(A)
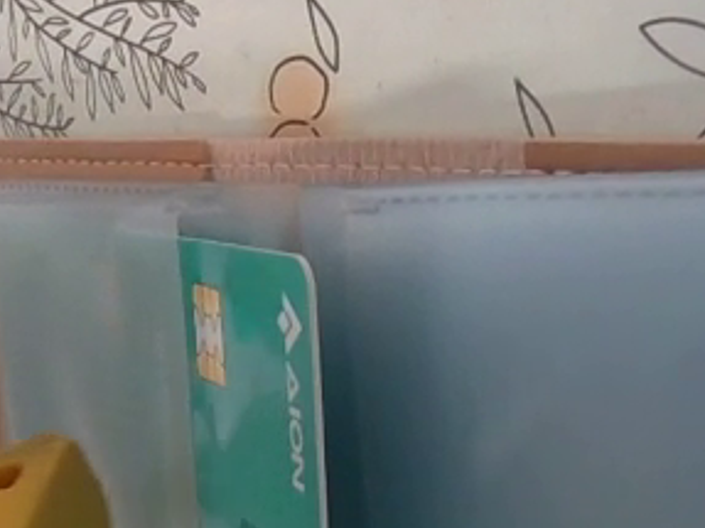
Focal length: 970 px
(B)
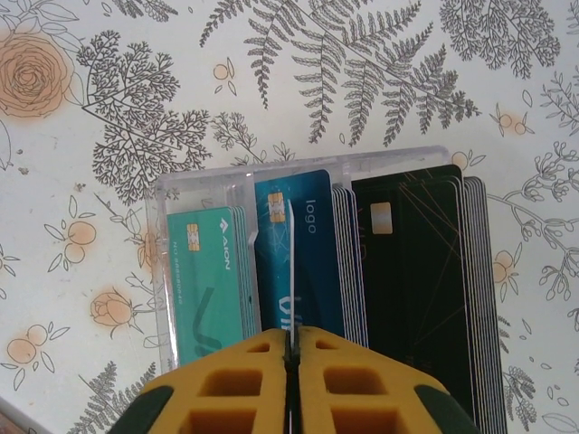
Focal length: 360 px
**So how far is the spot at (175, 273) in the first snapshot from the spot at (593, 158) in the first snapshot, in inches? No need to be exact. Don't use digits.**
Two inches.

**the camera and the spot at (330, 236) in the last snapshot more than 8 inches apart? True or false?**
False.

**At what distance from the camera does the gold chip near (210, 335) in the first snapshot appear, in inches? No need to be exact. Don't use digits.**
Four inches.

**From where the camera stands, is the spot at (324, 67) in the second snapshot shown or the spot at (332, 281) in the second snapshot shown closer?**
The spot at (332, 281) in the second snapshot shown.

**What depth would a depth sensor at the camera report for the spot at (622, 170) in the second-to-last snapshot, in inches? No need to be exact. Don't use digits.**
Four inches.

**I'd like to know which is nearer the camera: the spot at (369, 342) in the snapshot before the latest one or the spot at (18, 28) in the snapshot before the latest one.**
The spot at (369, 342) in the snapshot before the latest one.

